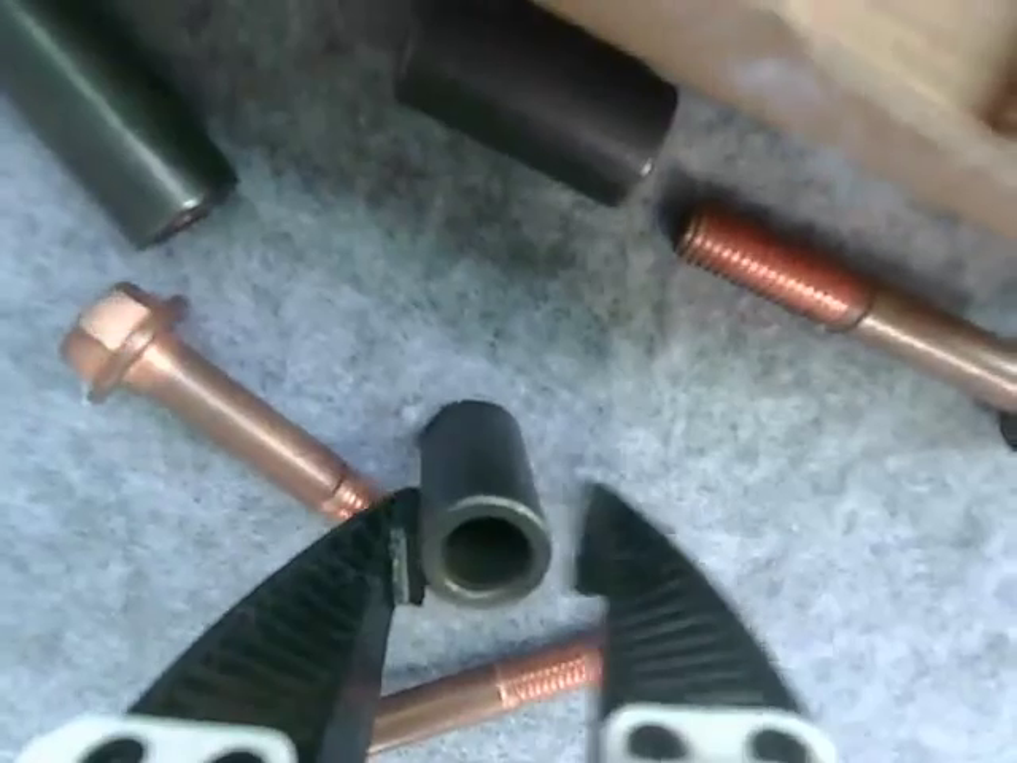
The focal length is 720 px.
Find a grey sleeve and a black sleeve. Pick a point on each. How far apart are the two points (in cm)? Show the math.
Grey sleeve: pixel (112, 118), depth ≈ 10.0 cm
Black sleeve: pixel (542, 88), depth ≈ 9.7 cm
Offset across the image ≈ 6.0 cm
Depth offset = 10.0 - 9.7 = 0.3 cm
Total distance = √(offset across the image² + depth offset²) = √(6.0² + 0.3²) = 6.0 cm
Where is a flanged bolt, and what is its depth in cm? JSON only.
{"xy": [208, 396], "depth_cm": 12.1}
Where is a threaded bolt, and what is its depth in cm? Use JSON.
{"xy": [827, 296], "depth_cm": 10.9}
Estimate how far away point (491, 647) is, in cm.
14.8
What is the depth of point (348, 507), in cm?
13.1
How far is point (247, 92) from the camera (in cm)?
11.2
